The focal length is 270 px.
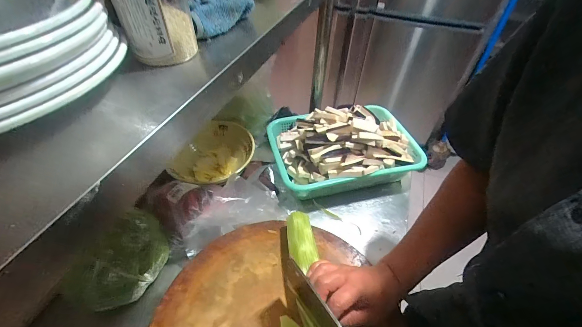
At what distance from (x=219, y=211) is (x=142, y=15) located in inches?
12.66

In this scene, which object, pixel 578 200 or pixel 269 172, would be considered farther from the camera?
pixel 269 172

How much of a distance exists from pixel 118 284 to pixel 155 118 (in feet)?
0.92

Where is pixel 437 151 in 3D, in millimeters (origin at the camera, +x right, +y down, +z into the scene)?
(930, -73, 1701)

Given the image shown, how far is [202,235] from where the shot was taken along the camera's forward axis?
0.53m

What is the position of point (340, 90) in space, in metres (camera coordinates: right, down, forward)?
(0.324, -0.476, 1.750)

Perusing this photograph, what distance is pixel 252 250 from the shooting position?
47.6cm

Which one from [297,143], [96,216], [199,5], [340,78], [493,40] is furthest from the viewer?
[340,78]

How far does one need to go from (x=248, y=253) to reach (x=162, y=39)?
355mm

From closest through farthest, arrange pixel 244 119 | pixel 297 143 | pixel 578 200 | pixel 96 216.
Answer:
pixel 578 200 → pixel 96 216 → pixel 297 143 → pixel 244 119

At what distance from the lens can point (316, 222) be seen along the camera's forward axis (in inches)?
23.79

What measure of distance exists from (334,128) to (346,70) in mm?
1165

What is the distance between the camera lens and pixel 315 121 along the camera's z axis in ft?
2.02

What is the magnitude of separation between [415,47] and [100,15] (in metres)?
1.92

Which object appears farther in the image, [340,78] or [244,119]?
[340,78]

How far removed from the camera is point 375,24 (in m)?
1.39

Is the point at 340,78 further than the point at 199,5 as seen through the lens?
Yes

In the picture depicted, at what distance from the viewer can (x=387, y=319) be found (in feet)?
1.26

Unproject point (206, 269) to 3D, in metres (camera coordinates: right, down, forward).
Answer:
(-0.141, 0.177, 0.446)

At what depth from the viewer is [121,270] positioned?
0.42 metres

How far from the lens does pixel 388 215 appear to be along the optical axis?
61.5cm

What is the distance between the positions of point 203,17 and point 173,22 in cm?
4.6

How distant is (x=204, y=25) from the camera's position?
12.07 inches
